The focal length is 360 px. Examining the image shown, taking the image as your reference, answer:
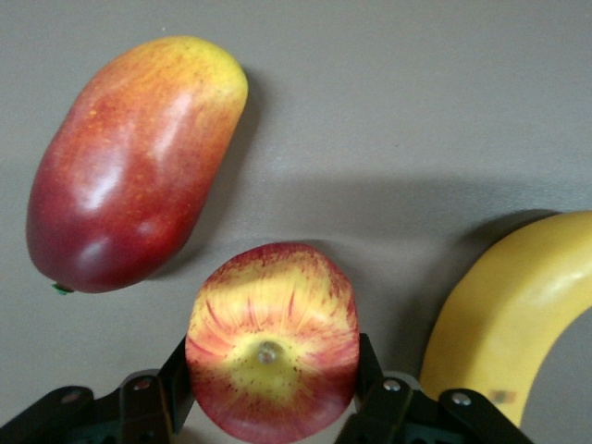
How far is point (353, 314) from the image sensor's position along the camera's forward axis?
0.13m

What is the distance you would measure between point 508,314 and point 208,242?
14.0cm

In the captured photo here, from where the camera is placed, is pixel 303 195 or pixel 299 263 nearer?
pixel 299 263

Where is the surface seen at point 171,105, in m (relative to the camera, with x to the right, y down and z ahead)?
(-0.047, -0.045, 0.132)

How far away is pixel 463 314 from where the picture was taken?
0.507ft

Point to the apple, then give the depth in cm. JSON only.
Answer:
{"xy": [271, 342], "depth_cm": 12.2}

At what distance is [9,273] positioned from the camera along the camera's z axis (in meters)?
0.20

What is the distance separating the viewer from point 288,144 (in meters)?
0.18

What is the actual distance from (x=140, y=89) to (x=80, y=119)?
25 millimetres

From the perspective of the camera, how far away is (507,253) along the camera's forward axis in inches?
5.98

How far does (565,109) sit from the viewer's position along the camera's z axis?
0.17 m

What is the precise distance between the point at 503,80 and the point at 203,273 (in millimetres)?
175

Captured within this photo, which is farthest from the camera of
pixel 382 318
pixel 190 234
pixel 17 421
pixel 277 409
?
pixel 382 318

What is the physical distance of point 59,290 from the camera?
153mm

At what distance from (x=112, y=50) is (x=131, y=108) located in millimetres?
81

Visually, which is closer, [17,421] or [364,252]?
[17,421]

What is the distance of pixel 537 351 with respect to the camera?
14.1 cm

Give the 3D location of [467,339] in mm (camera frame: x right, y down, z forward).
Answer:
(70, 47, 147)
